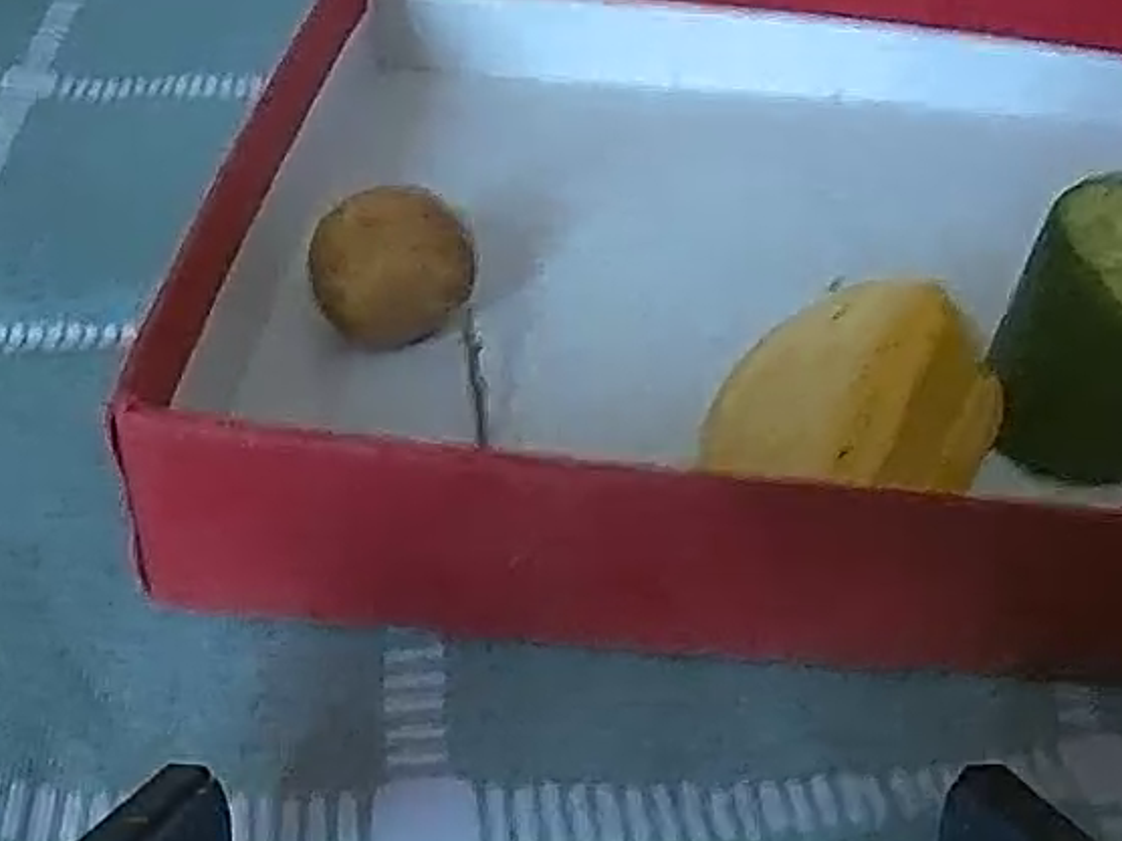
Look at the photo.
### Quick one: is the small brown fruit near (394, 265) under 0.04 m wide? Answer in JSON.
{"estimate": true}

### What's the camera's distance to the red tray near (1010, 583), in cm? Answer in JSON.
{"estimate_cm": 18.7}

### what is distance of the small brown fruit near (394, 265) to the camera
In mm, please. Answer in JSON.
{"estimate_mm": 239}

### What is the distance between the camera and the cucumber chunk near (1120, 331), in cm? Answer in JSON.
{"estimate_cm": 21.5}

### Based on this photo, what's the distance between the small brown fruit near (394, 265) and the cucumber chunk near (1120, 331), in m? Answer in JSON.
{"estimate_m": 0.113}

